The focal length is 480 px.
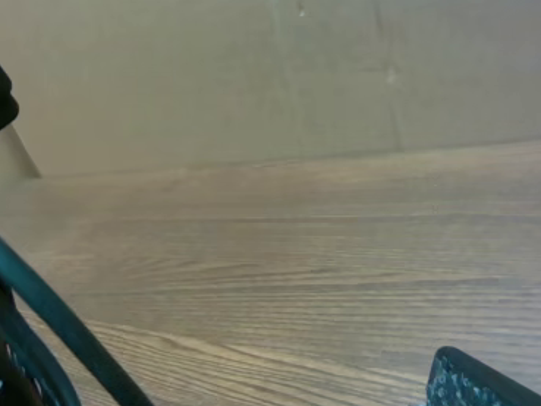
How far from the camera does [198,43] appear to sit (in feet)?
2.39

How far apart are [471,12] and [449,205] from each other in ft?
0.76

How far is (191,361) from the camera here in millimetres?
474

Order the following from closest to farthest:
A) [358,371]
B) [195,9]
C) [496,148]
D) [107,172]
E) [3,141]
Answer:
[358,371], [496,148], [195,9], [107,172], [3,141]

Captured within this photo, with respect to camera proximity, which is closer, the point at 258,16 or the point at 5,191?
the point at 258,16

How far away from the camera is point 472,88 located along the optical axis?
63.3 centimetres

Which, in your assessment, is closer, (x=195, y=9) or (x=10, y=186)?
(x=195, y=9)

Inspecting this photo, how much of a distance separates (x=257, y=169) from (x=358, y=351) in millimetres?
410

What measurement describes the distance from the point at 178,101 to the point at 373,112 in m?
0.33

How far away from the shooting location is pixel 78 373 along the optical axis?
0.50 m

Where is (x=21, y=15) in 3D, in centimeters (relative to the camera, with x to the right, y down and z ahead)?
(-46.0, -34.7, 82.1)

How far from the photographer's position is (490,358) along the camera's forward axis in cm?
40.0

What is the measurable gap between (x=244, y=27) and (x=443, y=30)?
0.27 meters

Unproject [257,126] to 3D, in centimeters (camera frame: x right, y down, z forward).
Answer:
(-2.3, -12.4, 77.5)

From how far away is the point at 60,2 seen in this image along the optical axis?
0.77 metres

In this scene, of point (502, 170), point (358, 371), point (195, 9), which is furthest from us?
point (195, 9)

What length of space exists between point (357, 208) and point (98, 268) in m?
0.37

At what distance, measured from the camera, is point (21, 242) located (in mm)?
804

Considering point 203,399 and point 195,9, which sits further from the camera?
point 195,9

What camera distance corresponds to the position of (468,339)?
0.42 metres

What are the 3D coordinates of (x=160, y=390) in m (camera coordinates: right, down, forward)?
(-0.107, 0.182, 0.453)

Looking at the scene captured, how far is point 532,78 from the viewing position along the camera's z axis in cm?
60.4

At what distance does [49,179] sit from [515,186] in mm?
911
